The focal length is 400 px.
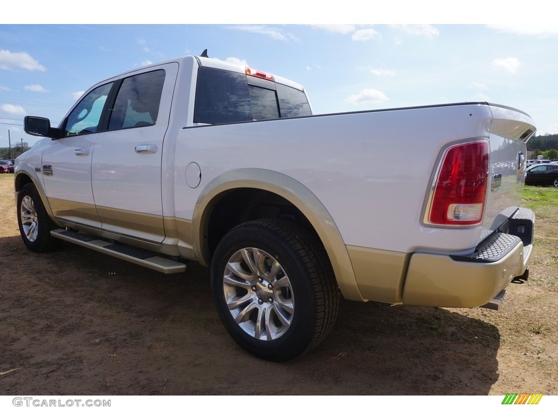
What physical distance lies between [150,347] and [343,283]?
4.93 ft

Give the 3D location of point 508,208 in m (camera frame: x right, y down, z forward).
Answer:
(1.54, -0.01, 2.71)

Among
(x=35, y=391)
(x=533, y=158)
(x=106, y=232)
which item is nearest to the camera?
(x=35, y=391)

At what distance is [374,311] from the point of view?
3.51 meters

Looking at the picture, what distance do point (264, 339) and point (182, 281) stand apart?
1.88m

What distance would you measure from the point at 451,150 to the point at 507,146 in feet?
2.45

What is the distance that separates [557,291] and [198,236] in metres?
3.51

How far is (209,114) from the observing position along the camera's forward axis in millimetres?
3367

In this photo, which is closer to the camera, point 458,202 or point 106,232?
point 458,202

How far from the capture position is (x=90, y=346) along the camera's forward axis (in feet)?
9.39

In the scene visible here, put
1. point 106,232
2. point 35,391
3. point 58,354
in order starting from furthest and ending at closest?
point 106,232, point 58,354, point 35,391

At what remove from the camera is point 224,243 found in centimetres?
275

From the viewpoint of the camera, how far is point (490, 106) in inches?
77.0

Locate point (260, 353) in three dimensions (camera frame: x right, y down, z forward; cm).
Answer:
(-12, 94, 262)

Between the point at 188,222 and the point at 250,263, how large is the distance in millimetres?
695

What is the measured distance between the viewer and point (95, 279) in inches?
169

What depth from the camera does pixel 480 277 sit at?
1.92 m

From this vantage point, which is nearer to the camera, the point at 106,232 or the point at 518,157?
the point at 518,157

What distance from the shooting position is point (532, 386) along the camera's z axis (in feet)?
7.86

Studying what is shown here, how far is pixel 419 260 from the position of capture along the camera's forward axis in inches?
79.3

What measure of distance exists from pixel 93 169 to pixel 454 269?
3365 millimetres

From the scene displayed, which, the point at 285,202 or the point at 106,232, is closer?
the point at 285,202

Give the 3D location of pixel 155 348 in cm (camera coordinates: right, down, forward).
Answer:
(-87, 98, 285)
